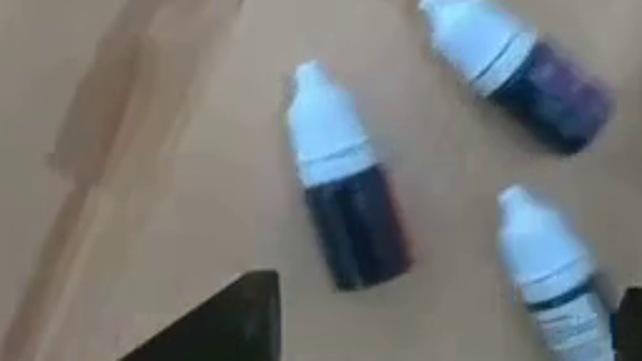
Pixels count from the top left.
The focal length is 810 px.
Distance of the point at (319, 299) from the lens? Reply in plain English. The z-distance from the camera to the point at (319, 299) is 18.4 cm.
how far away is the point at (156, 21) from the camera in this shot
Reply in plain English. The range from the camera to the point at (156, 21) is 17.7 cm.
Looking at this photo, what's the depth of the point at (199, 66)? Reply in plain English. The point at (199, 66) lies at roughly 17.9 cm from the camera.
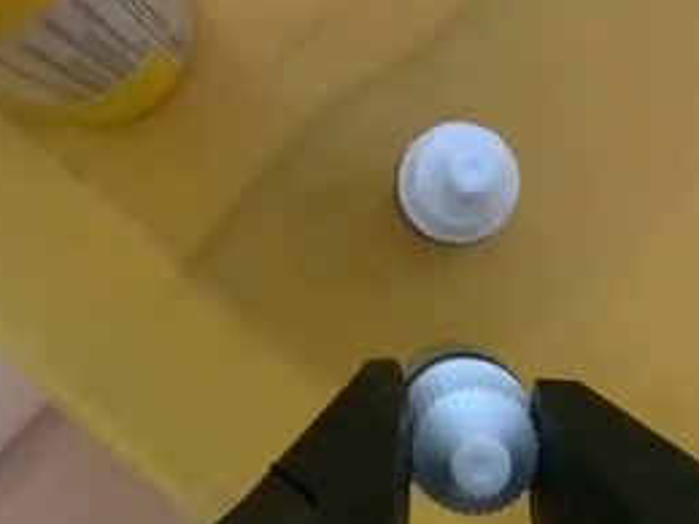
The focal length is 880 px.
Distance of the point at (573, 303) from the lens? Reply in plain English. The z-distance from the camera to the point at (573, 303) is 16.0 cm.
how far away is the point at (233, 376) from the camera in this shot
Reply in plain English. The range from the camera to the point at (233, 376) is 16.2 cm.
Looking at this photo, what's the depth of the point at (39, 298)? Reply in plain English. The point at (39, 298) lies at roughly 16.3 cm from the camera.
